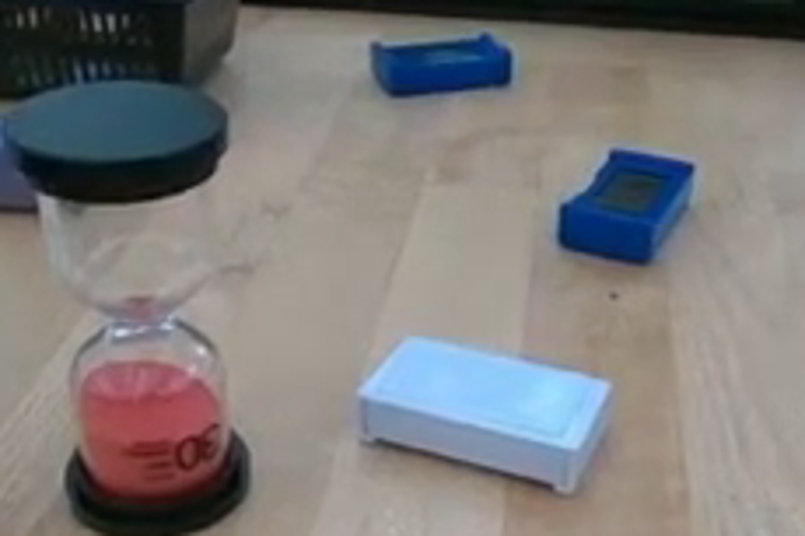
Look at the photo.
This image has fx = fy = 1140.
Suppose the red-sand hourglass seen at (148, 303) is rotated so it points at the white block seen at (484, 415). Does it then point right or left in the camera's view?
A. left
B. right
B

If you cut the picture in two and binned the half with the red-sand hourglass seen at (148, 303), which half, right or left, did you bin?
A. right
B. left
B

